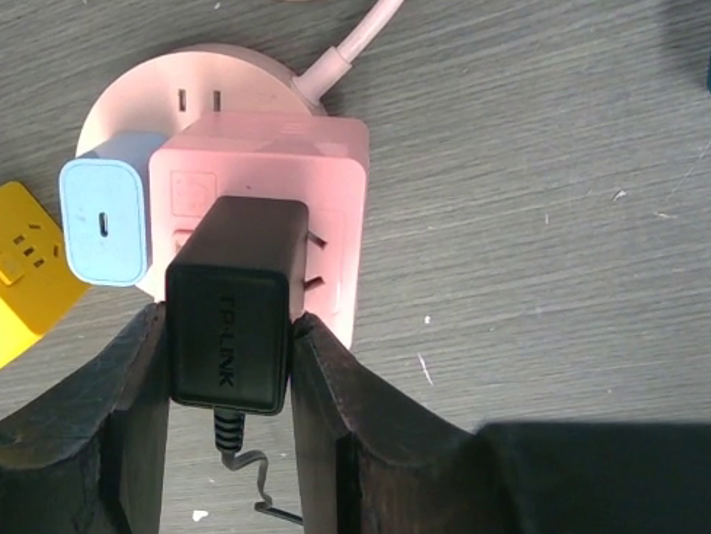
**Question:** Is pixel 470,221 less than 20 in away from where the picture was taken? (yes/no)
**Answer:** Yes

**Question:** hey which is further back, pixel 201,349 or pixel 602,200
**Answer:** Pixel 602,200

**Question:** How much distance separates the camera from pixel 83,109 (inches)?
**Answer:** About 9.7 in

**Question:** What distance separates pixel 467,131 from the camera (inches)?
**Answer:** About 9.6 in

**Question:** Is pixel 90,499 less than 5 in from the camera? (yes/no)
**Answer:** Yes

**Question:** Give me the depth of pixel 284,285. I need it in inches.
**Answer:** About 4.9 in

